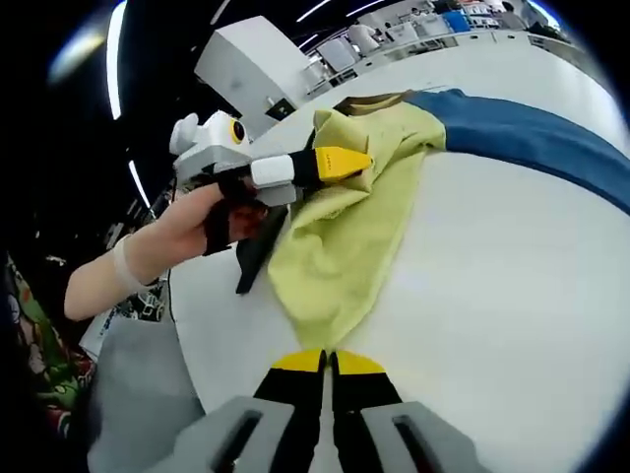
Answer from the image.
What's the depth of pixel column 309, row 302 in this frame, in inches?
Around 5.8 inches.
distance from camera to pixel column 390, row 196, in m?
Around 0.158 meters.
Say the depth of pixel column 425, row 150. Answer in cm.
Around 16.1 centimeters.
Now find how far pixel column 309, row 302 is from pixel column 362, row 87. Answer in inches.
Around 26.2 inches.
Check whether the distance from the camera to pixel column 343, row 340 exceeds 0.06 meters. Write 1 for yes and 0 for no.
1
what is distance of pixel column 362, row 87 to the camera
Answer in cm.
Around 49.4 centimeters.
